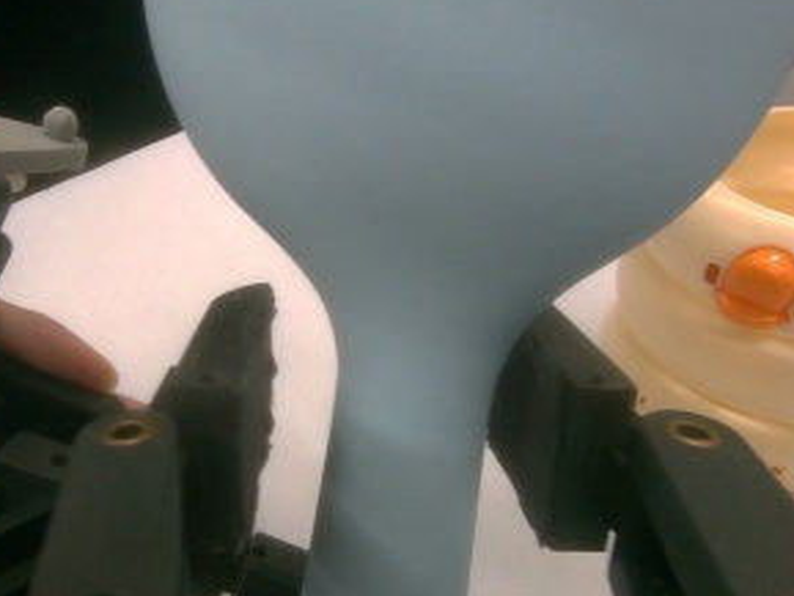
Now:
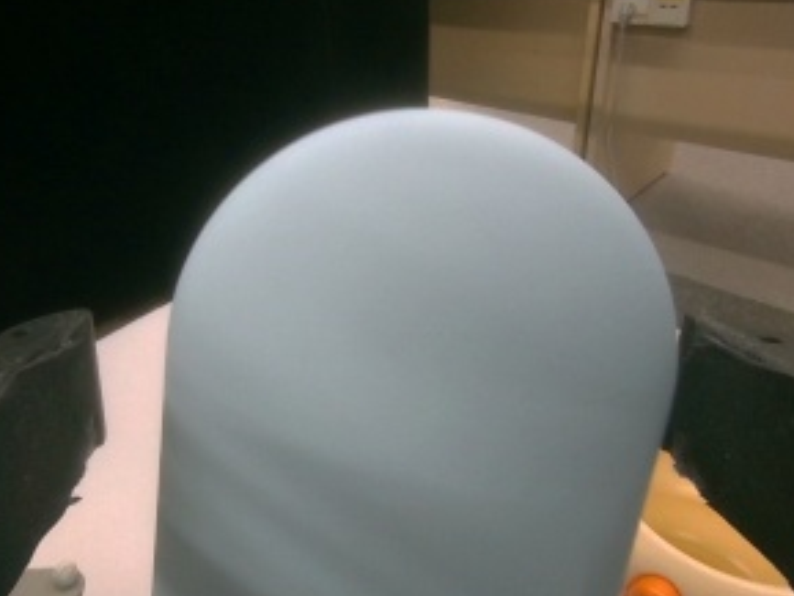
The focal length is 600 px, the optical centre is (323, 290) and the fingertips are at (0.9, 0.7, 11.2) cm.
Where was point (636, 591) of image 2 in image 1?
[740, 267]
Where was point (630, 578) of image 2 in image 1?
[737, 252]
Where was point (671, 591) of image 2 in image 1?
[786, 261]
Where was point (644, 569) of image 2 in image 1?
[753, 243]
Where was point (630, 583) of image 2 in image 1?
[736, 258]
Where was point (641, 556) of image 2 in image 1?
[748, 230]
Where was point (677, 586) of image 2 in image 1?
[793, 253]
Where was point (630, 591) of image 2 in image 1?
[733, 266]
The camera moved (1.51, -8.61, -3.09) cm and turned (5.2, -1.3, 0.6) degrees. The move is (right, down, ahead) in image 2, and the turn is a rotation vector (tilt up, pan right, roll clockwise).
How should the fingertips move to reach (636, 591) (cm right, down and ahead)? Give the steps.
Same point in image 1: (740, 267)
Lens distortion: small
With the camera's turn undone = (740, 267) rotated by (-5.2, 1.3, -0.6) degrees = (761, 317)
Shift in y = 317 - 591 = -274 px
Pixels from centre = 317 - 290 = 27 px
Depth = (focal length × move down - pixels from centre × move ahead) / shift = (600 × (-8.61) - 27 × (-3.09)) / (-274) = (-5166 - (-83.43)) / (-274) = -5082.57 / (-274) = 18.5 cm
Right of the camera ≈ 9.7 cm
Down from the camera ≈ 9.4 cm
From the fingertips = (right, down, depth) - fingertips = (9.7, 9.4, 18.5) - (0.9, 0.7, 11.2) = (8.8, 8.7, 7.3) cm
Between the fingers? no
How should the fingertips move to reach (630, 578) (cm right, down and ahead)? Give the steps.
Same point in image 1: (737, 252)
Lens distortion: small
With the camera's turn undone = (737, 252) rotated by (-5.2, 1.3, -0.6) degrees = (756, 302)
Shift in y = 302 - 578 = -276 px
Pixels from centre = 302 - 290 = 12 px
Depth = (focal length × move down - pixels from centre × move ahead) / shift = (600 × (-8.61) - 12 × (-3.09)) / (-276) = (-5166 - (-37.08)) / (-276) = -5128.92 / (-276) = 18.6 cm
Right of the camera = (x - centre x) × depth / focal length = (630 - 323) × 18.6 / 600 = 9.5 cm
Down from the camera = (y - centre y) × depth / focal length = (578 - 290) × 18.6 / 600 = 8.9 cm
From the fingertips = (right, down, depth) - fingertips = (9.5, 8.9, 18.6) - (0.9, 0.7, 11.2) = (8.6, 8.2, 7.4) cm
Between the fingers? no
